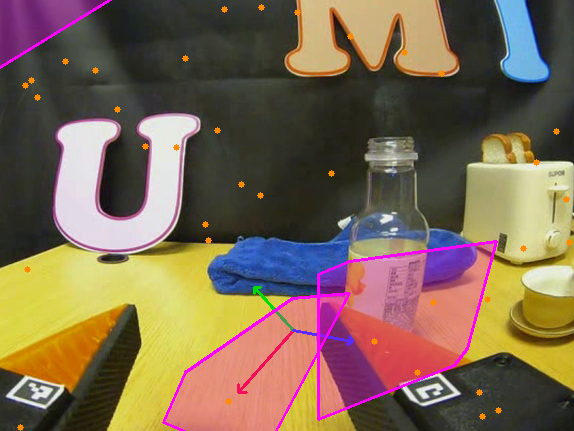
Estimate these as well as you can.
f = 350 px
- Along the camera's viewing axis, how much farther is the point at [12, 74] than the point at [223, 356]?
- 24.8 centimetres
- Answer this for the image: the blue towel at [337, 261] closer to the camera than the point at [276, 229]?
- yes
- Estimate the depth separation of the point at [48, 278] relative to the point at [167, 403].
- 20.1 centimetres
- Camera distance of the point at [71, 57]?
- 54.7 centimetres
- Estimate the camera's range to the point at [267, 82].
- 58.0 centimetres
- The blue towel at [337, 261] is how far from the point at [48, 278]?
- 39.6 centimetres
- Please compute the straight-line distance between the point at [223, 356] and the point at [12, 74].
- 76.7 centimetres
